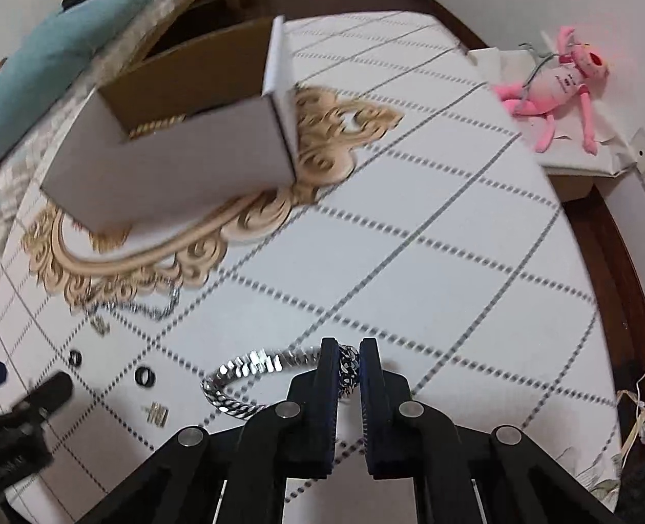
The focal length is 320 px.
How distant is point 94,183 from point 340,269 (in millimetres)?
164

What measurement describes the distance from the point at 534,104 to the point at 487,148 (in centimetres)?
55.5

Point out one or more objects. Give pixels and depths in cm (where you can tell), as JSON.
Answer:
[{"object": "silver chain bracelet", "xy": [247, 370]}, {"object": "pink plush toy", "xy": [561, 82], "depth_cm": 44.7}, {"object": "white diamond-patterned cloth", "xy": [453, 252], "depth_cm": 16.0}]

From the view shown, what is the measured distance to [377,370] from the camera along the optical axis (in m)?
0.098

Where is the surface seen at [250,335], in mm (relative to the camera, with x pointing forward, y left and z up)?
(157, 37, -38)

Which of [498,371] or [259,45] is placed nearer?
[498,371]

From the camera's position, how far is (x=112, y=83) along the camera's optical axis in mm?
197

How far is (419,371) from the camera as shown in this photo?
0.452 ft

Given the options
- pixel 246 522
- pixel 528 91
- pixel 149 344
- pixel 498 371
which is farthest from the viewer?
pixel 528 91

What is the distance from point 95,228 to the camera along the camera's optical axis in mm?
198

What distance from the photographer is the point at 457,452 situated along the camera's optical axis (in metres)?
0.058

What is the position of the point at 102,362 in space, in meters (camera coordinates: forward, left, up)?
(0.162, 0.145, -0.064)

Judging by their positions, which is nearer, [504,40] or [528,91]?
[528,91]

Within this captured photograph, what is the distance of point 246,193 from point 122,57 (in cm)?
65.9

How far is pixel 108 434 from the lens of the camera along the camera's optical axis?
5.58 inches

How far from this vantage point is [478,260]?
15.6 centimetres

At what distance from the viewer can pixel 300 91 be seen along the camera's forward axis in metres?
0.238

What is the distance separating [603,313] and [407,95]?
0.676 metres
